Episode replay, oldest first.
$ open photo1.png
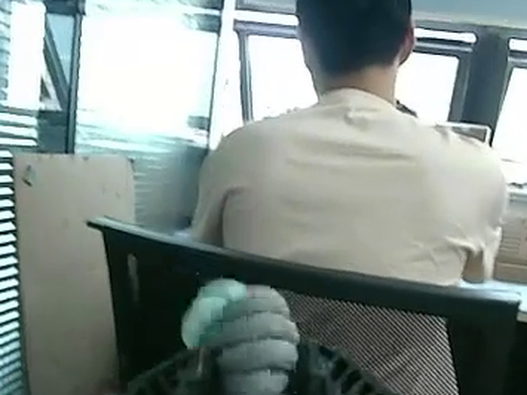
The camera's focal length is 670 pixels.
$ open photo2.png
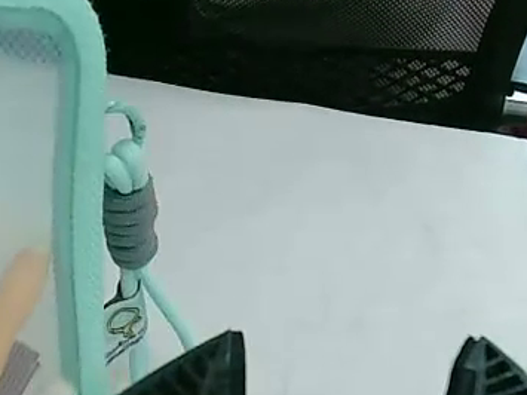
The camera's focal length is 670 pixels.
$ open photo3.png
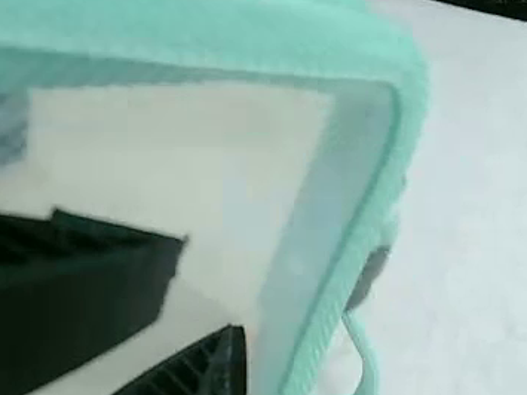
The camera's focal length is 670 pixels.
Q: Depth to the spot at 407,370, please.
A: 27.1 cm
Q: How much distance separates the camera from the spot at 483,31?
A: 41.4 cm
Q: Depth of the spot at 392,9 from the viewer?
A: 42.9 cm
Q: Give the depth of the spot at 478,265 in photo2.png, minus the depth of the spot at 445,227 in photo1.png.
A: -53.3 cm
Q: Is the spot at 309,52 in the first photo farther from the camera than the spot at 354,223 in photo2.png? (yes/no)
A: yes
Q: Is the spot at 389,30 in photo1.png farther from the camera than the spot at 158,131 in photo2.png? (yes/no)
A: yes
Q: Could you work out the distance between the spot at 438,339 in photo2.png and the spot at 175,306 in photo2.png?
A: 12.7 cm
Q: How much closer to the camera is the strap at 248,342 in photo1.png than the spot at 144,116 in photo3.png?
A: 23.2 cm
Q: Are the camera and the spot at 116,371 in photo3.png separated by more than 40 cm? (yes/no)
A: no
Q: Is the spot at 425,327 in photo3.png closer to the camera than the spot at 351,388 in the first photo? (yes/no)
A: no
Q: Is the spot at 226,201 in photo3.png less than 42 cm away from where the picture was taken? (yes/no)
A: yes
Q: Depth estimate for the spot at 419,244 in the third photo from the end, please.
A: 87.8 cm
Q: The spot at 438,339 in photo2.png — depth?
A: 31.6 cm
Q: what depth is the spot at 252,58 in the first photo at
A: 240.0 cm
